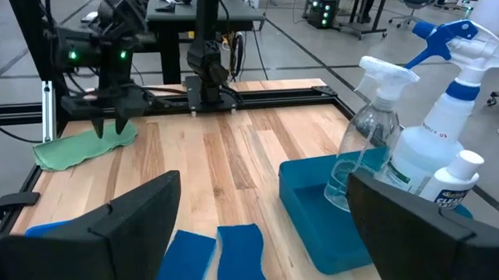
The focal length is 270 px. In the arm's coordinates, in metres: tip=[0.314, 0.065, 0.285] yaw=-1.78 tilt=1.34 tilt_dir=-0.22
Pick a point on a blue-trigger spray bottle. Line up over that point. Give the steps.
Blue-trigger spray bottle: pixel (449, 111)
Going straight down, the gripper lands: below the image
Gap right in the image ≈ 0.273 m
Gap up in the image ≈ 0.233 m
Image right, in the arm's axes = (cos(yaw), sin(yaw)) = (cos(-1.78), sin(-1.78)) = (-0.208, -0.978)
Image up, in the arm's axes = (-sin(yaw), cos(yaw)) = (0.978, -0.208)
Move = gap right · image right + gap up · image up = 0.273 · (-0.208, -0.978) + 0.233 · (0.978, -0.208) = (0.171, -0.315) m
New position = tip + move = (0.314, 0.065) + (0.171, -0.315) = (0.485, -0.250) m
Distance to move = √(0.171² + (-0.315)²) = 0.358 m
Lined up before moving (within 0.02 m)? 0.358 ≥ 0.02, so no
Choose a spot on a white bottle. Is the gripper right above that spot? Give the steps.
White bottle: pixel (453, 189)
Going straight down, the gripper lands: below the image
Gap right in the image ≈ 0.270 m
Gap up in the image ≈ 0.166 m
Image right, in the arm's axes = (cos(yaw), sin(yaw)) = (cos(-1.78), sin(-1.78)) = (-0.208, -0.978)
Image up, in the arm's axes = (-sin(yaw), cos(yaw)) = (0.978, -0.208)
Move = gap right · image right + gap up · image up = 0.270 · (-0.208, -0.978) + 0.166 · (0.978, -0.208) = (0.106, -0.299) m
New position = tip + move = (0.314, 0.065) + (0.106, -0.299) = (0.420, -0.234) m
Distance to move = √(0.106² + (-0.299)²) = 0.317 m
Lined up (within 0.02 m)? 0.317 ≥ 0.02, so no
